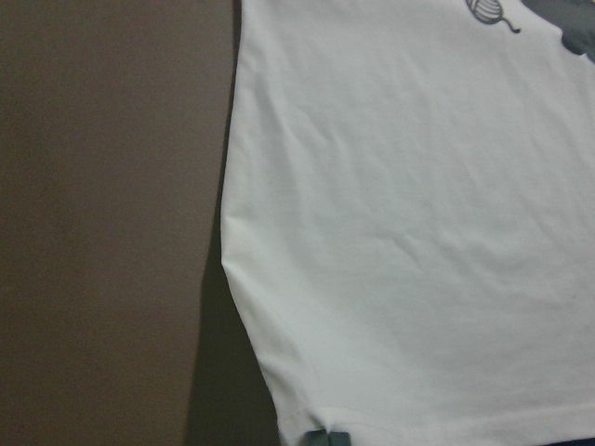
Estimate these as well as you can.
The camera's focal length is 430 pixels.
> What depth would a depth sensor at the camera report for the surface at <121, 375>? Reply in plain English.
The surface at <121, 375> lies at roughly 23.2 cm from the camera.
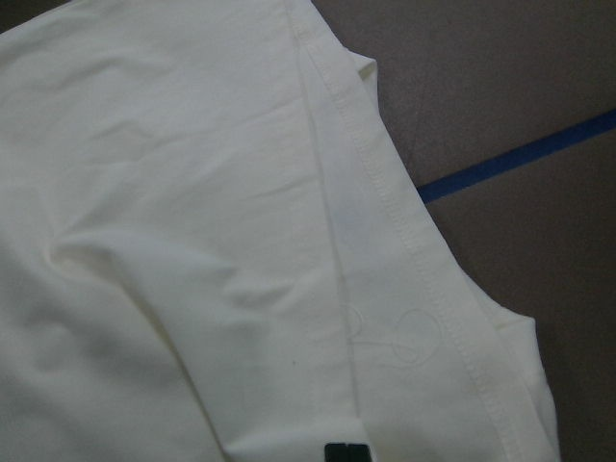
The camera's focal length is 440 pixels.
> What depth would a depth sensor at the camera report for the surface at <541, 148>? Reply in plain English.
The surface at <541, 148> lies at roughly 23.5 cm from the camera.
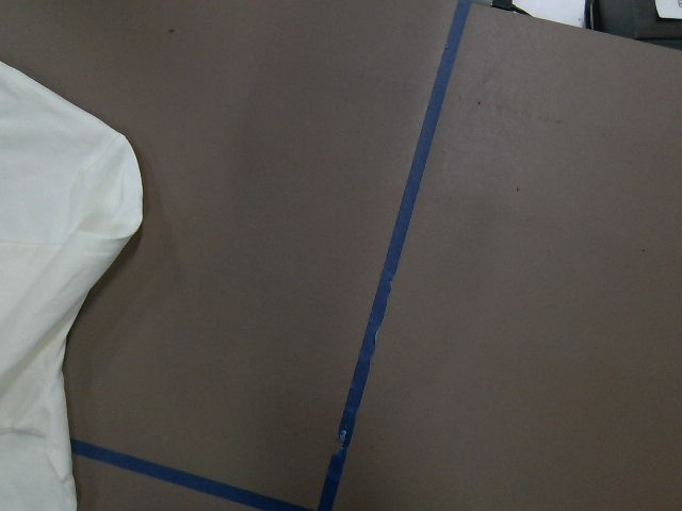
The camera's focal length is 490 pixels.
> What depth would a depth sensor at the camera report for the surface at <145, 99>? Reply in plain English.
The surface at <145, 99> lies at roughly 38.3 cm from the camera.
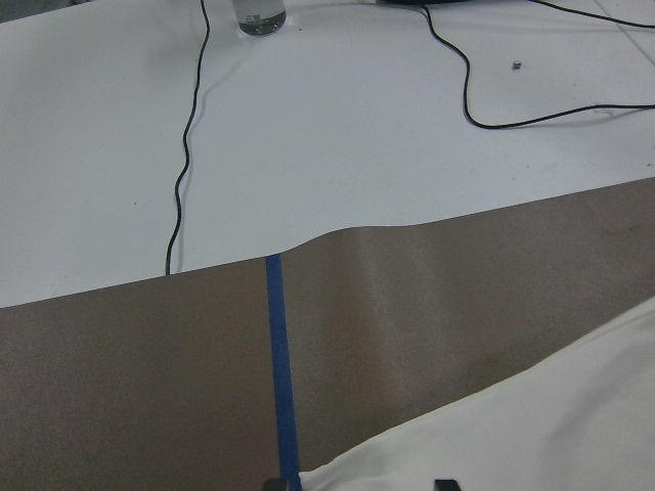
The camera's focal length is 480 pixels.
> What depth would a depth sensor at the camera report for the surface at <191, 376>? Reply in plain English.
The surface at <191, 376> lies at roughly 27.2 cm from the camera.
